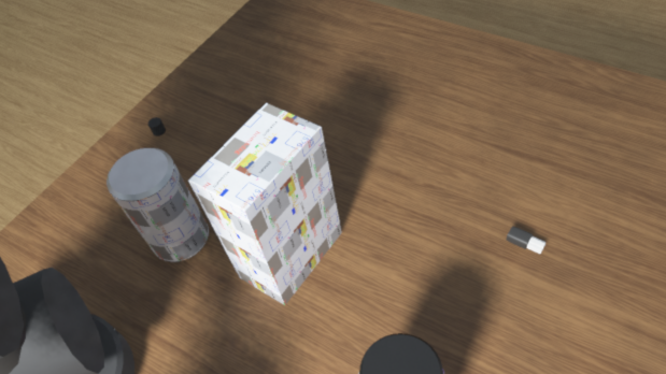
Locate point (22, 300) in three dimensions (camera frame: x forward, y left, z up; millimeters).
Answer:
(437, 243, -89)

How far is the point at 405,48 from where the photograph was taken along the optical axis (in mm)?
798

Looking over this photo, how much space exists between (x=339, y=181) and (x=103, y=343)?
0.31 meters

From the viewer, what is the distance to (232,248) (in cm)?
53.2

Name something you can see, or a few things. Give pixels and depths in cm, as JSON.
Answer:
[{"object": "box", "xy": [271, 200], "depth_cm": 46.5}, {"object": "plug", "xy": [524, 240], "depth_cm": 56.8}, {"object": "can", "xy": [158, 203], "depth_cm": 53.9}]

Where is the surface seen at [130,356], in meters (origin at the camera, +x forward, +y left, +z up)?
(0.543, 0.199, -0.167)

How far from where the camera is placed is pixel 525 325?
52.6 centimetres

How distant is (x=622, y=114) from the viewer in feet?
2.21

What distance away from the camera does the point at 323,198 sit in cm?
54.3

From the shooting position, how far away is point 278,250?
1.671 ft

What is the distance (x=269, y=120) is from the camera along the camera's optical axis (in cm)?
49.5

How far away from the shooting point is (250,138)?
485 mm
